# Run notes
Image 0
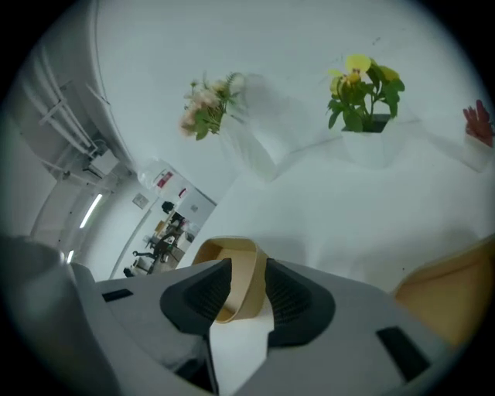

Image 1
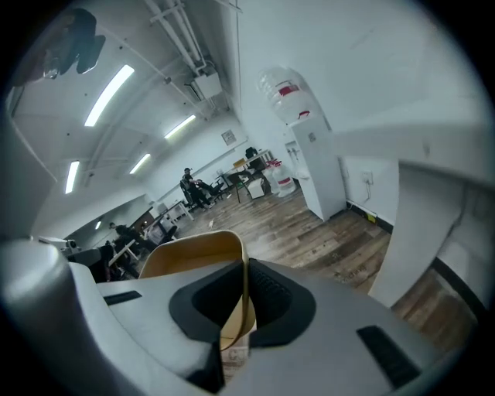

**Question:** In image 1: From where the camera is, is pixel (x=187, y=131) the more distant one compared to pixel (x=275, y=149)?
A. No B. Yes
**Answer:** B. Yes

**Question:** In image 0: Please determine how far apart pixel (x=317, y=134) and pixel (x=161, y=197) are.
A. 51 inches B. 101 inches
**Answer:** A. 51 inches

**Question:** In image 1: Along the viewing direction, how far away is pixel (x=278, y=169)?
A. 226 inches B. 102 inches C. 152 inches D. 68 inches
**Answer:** D. 68 inches

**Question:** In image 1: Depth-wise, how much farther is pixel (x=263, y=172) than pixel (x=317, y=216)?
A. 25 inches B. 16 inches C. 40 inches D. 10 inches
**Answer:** C. 40 inches

